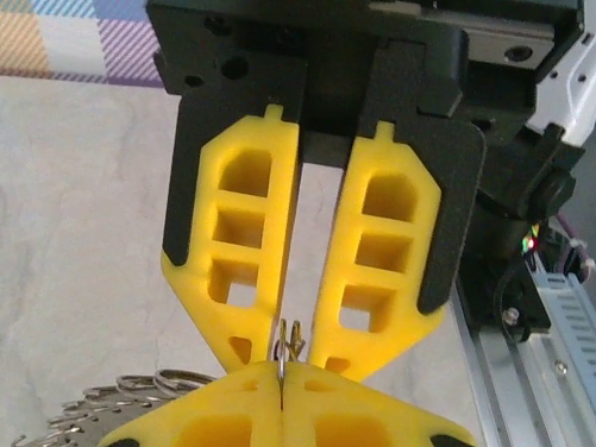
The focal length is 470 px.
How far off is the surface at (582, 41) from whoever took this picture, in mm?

Roughly 328 mm.

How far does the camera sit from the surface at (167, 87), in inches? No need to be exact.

Close to 5 in.

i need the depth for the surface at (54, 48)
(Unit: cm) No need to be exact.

Looks like 67 cm.

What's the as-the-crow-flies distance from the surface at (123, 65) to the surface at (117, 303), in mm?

Just about 440 mm.

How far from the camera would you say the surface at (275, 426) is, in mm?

Its depth is about 67 mm.

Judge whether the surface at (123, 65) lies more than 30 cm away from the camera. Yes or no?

yes

